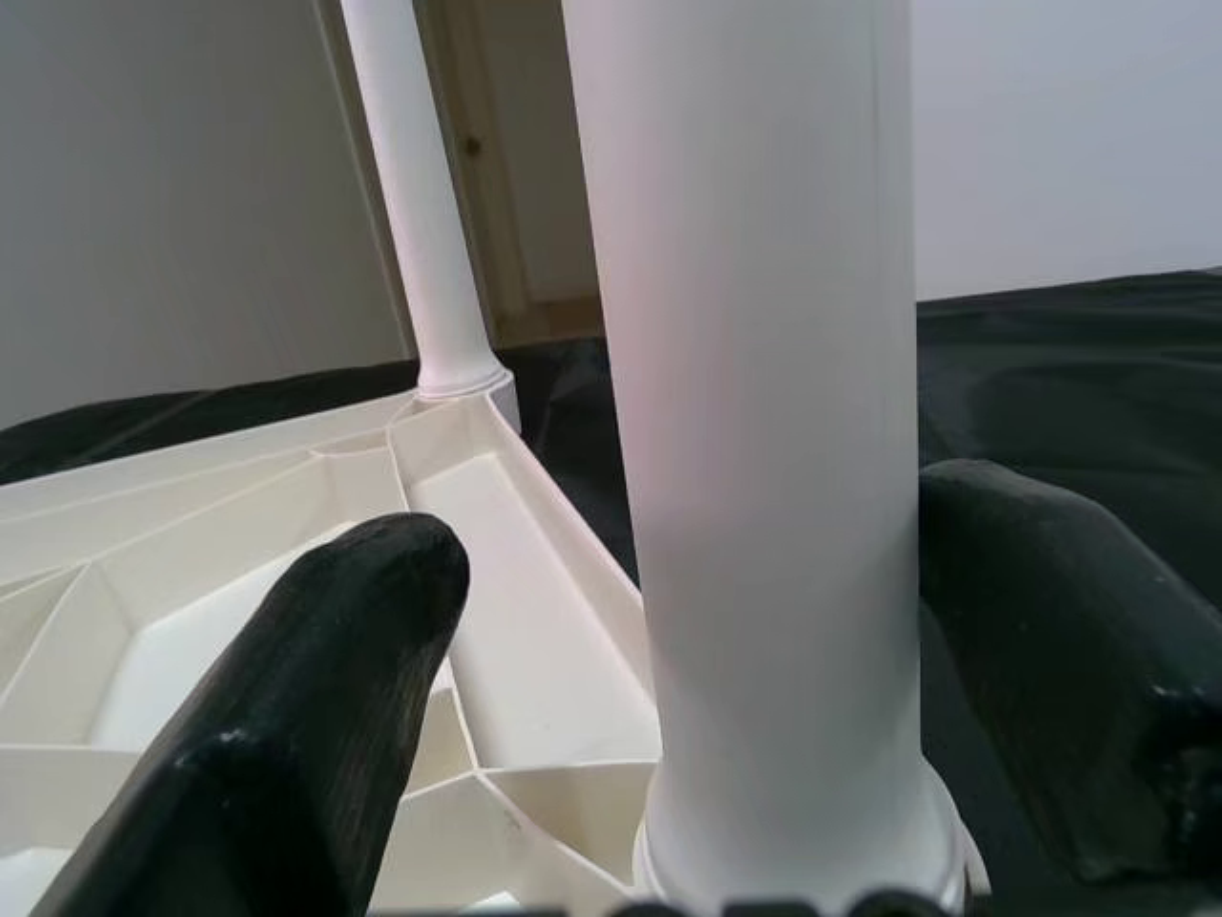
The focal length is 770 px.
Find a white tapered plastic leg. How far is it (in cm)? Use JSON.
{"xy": [745, 125], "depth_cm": 6.9}
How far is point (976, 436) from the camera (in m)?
0.394
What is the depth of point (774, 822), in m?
0.091
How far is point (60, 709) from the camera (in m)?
0.234
